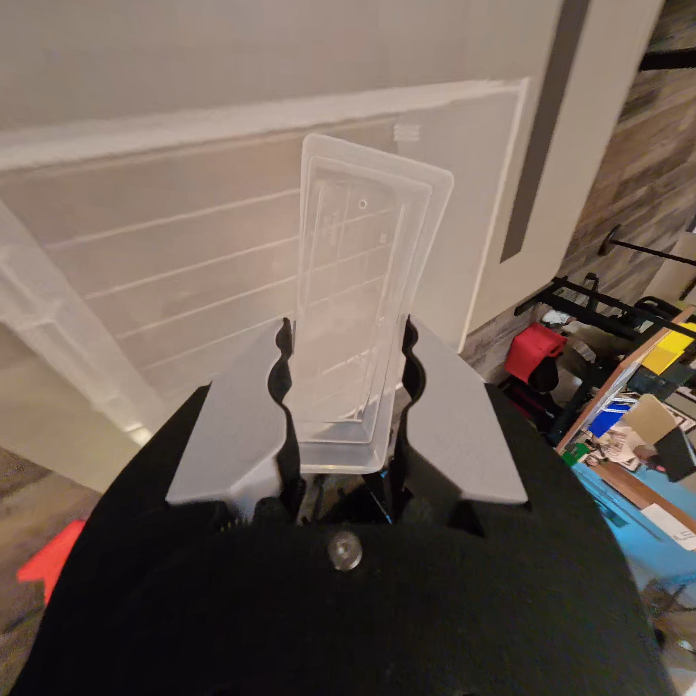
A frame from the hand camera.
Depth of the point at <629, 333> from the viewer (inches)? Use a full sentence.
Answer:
In this image, the depth of the point at <629, 333> is roughly 71.4 in.
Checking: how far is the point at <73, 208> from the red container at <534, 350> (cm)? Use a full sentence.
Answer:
distance from the point at <73, 208> to the red container at <534, 350> is roughly 268.3 cm
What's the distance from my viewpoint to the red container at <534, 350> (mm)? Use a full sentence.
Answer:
Seen from the camera, the red container at <534, 350> lies at a depth of 2299 mm.
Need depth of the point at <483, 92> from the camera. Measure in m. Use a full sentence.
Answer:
The point at <483, 92> is at a depth of 0.178 m.
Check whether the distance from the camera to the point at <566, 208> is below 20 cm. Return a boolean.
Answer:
false
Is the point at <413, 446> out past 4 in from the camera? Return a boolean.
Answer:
false
